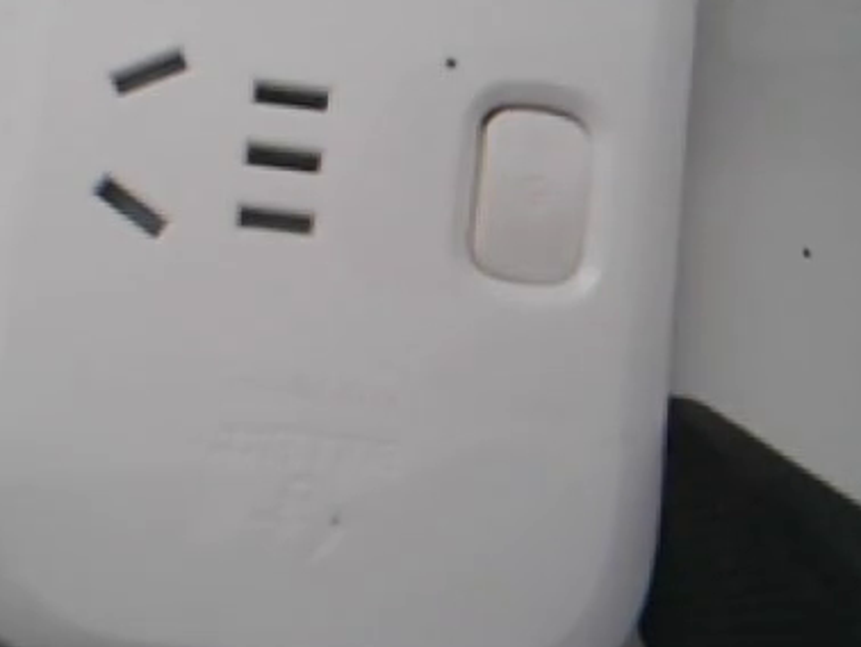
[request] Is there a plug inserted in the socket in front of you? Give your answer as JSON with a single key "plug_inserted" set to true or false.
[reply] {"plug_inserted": false}
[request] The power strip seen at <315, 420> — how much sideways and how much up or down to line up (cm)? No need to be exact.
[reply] 0 right / 2 up
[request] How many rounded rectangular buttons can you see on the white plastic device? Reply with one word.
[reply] One
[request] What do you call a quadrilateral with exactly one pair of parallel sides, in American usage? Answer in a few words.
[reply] A trapezoid
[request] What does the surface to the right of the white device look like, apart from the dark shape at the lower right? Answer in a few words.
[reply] Plain, pale grey, with a small dark speck
